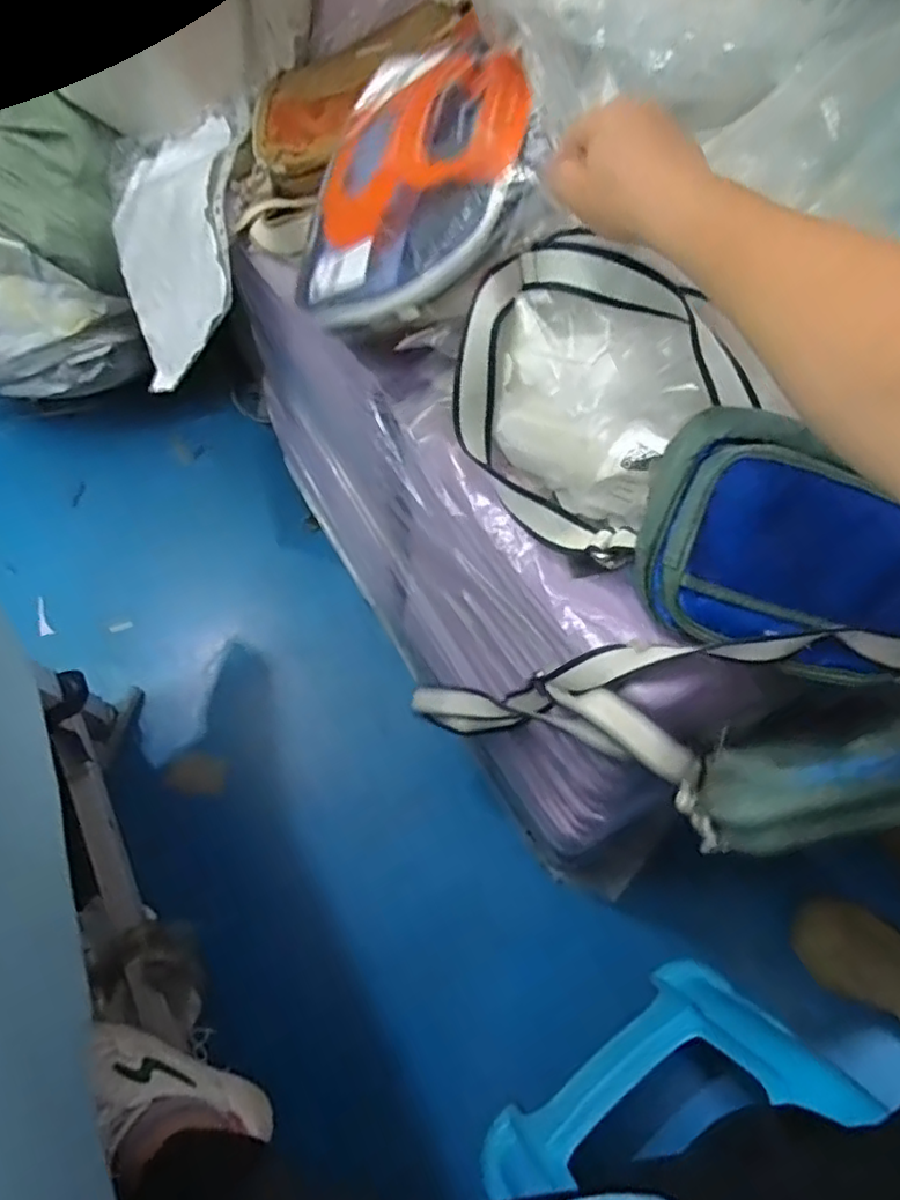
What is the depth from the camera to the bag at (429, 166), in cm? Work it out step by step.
Edges: (479, 36), (350, 329)
Physical span across the line of sight ≈ 26.0 cm
Span in pixels = √((479 − 350)² + (329 − 36)²) = 320 px
Focal length ≈ 700 px
Distance = focal length × physical span ÷ span in pixels = 700 × 26.0 ÷ 320 = 56.9 cm
